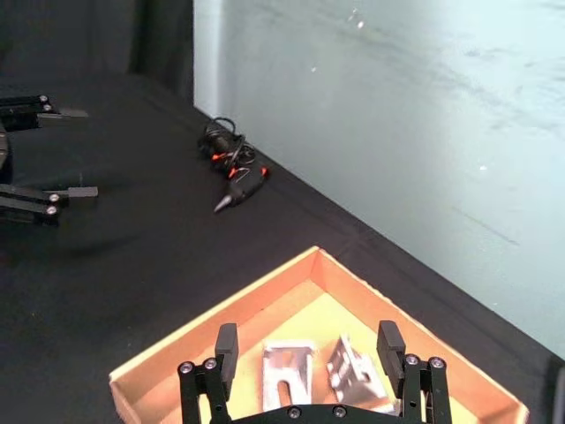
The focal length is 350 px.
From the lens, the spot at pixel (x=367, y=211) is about 76.5cm away.
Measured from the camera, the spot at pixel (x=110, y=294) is 28.9cm away.
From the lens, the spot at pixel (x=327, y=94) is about 74.0cm away.
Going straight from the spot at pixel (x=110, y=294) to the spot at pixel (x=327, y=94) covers 60.3cm.
